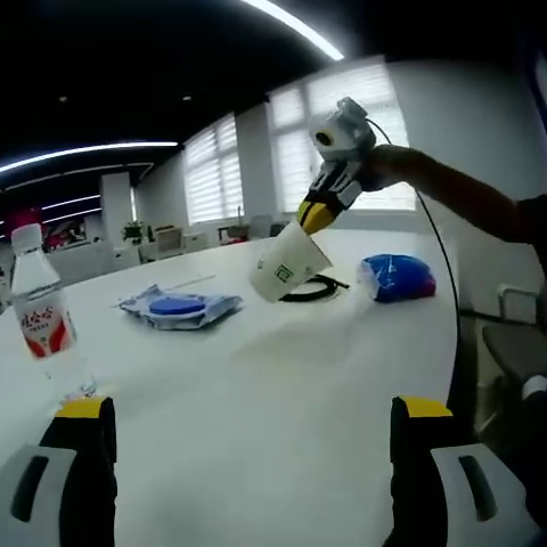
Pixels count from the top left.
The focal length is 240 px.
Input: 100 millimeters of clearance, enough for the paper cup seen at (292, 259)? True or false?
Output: true
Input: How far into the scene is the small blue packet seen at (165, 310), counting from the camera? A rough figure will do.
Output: About 362 millimeters from the camera.
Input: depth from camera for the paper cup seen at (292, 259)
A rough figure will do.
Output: 247 millimeters, roughly.
